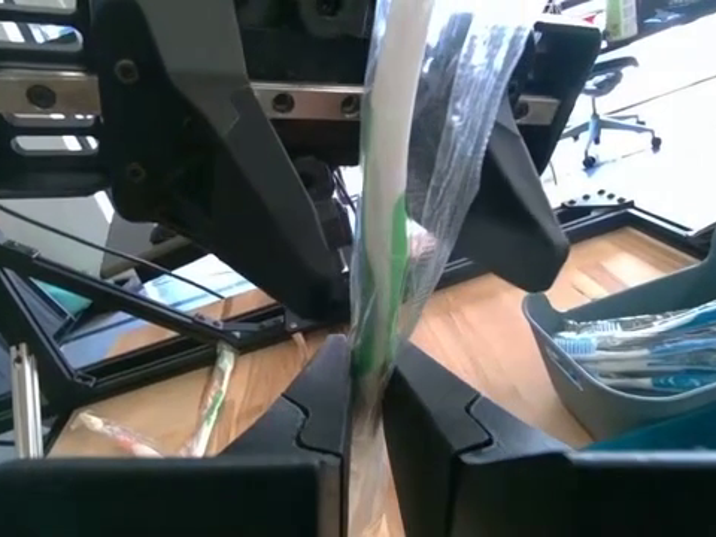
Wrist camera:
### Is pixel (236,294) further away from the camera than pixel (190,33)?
yes

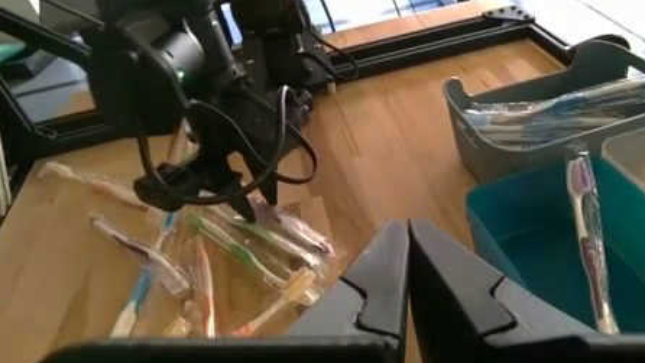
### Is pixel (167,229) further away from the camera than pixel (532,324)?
yes

